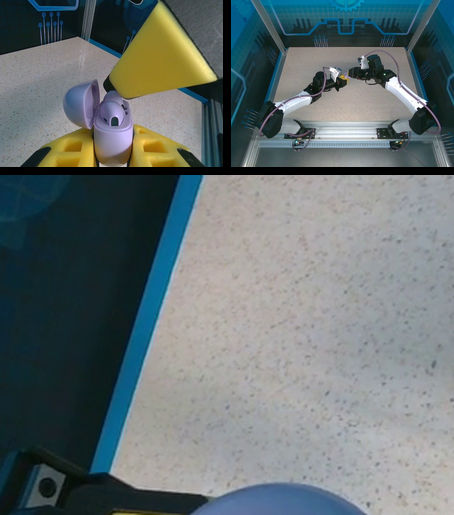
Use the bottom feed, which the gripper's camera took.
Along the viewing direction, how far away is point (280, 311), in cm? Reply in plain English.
Along the camera's viewing axis, point (280, 311) is 52.0 cm out.
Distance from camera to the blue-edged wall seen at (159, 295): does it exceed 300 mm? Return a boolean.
True
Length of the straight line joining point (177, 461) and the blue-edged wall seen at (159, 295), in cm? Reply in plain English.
Measured in 3D, the distance from point (177, 461) to the blue-edged wall seen at (159, 295) is 22.5 cm.
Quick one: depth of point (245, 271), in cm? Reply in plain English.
From the lens, point (245, 271) is about 58.1 cm away.
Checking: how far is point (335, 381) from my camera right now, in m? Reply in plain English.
The camera is separated from point (335, 381) by 0.441 m.
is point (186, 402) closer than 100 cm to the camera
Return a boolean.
True
